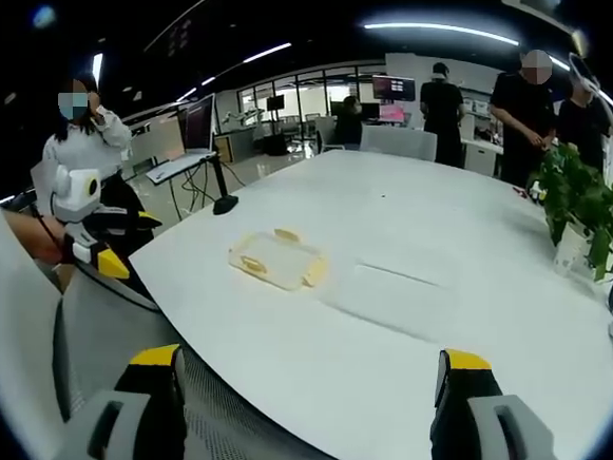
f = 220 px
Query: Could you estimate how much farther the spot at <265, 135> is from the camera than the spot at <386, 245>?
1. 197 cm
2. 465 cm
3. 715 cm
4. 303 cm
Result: 2
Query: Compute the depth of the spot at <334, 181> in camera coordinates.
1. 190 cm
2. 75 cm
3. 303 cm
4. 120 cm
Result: 2
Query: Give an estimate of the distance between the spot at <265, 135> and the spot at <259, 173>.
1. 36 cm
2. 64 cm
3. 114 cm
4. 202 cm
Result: 4
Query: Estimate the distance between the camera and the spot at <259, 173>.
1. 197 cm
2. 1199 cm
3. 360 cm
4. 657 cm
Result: 3
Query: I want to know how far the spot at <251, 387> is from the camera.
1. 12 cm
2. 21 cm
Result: 2
